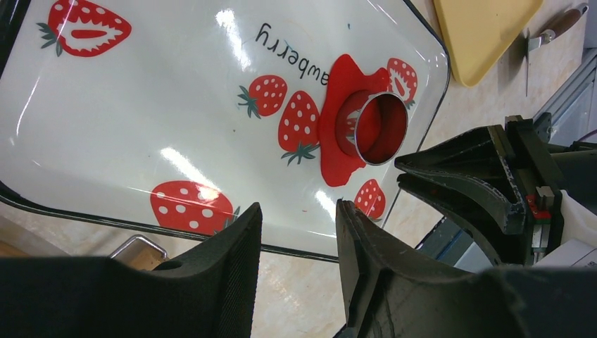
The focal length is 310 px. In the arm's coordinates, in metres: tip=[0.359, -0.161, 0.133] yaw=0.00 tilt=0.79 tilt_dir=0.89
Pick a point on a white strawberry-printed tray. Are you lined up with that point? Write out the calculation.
White strawberry-printed tray: at (162, 93)
Going straight down, the gripper lands at: (226, 159)
Error right in the image ~ -0.041 m
Error up in the image ~ 0.052 m
Image right, in the arm's axes = (cos(yaw), sin(yaw)) = (cos(0.00), sin(0.00)) = (1.000, 0.000)
Image up, in the arm's axes = (-sin(yaw), cos(yaw)) = (0.000, 1.000)
Move = error right * image right + error up * image up = -0.041 * (1.000, 0.000) + 0.052 * (0.000, 1.000) = (-0.041, 0.052) m
New position = tip + move = (0.359, -0.161) + (-0.041, 0.052) = (0.318, -0.109) m
Distance to move = sqrt((-0.041)**2 + 0.052**2) = 0.066 m
Lined up (within 0.02 m)? 0.066 >= 0.02, so no
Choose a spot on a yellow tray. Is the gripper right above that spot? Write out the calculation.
Yellow tray: at (481, 24)
Going straight down, the gripper lands at: (226, 159)
Error right in the image ~ 0.340 m
Error up in the image ~ 0.130 m
Image right, in the arm's axes = (cos(yaw), sin(yaw)) = (cos(0.00), sin(0.00)) = (1.000, 0.000)
Image up, in the arm's axes = (-sin(yaw), cos(yaw)) = (0.000, 1.000)
Move = error right * image right + error up * image up = 0.340 * (1.000, 0.000) + 0.130 * (0.000, 1.000) = (0.340, 0.130) m
New position = tip + move = (0.359, -0.161) + (0.340, 0.130) = (0.699, -0.031) m
Distance to move = sqrt(0.340**2 + 0.130**2) = 0.364 m
Lined up (within 0.02 m)? 0.364 >= 0.02, so no
